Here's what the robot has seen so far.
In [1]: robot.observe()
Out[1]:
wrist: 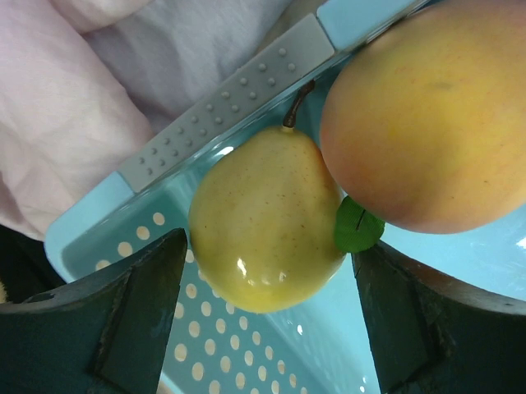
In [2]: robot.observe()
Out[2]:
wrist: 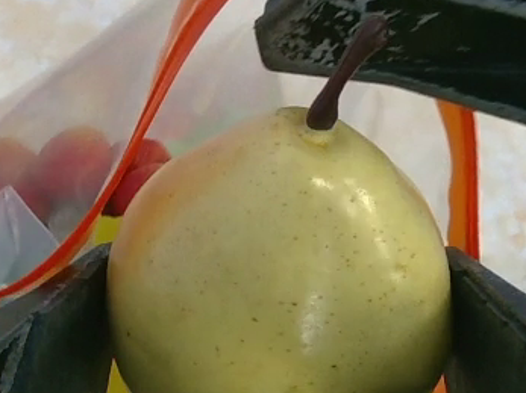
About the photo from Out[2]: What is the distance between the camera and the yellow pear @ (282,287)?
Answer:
4.1 inches
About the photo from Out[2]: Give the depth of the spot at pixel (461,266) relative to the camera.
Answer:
5.1 inches
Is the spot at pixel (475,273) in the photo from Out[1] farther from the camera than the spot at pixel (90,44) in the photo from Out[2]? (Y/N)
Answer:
N
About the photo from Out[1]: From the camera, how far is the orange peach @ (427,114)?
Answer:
3.3 inches
